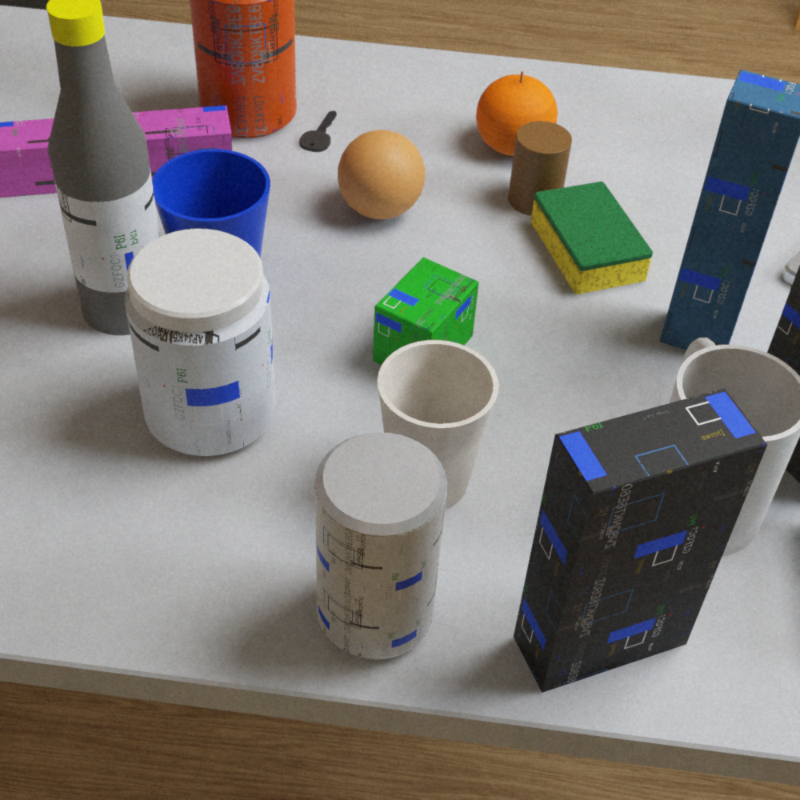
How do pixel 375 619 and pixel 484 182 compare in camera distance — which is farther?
pixel 484 182

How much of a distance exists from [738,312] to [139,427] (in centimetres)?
40.1

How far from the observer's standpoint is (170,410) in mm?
726

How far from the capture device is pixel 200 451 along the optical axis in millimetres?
748

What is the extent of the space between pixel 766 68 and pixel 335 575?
2.452 metres

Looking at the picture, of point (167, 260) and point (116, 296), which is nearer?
point (167, 260)

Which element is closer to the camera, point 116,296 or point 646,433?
point 646,433

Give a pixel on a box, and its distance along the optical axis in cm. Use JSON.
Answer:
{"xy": [425, 310], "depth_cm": 78.3}

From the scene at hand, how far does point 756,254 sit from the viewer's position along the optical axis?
30.12 inches

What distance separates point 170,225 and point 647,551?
40.2 cm

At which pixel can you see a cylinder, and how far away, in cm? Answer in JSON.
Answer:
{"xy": [538, 162], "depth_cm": 90.1}

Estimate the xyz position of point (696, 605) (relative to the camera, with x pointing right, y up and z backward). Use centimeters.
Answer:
(16.0, -11.0, -64.7)

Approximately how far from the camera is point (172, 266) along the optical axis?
2.281 feet

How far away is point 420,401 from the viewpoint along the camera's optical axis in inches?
28.98

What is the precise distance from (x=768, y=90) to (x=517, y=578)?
32.3cm

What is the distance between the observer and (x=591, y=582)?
1.917 feet

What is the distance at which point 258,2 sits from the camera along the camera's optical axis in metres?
0.901

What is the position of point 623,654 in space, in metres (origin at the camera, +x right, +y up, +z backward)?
(0.122, -0.139, -0.658)

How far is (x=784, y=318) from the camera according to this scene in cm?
72.0
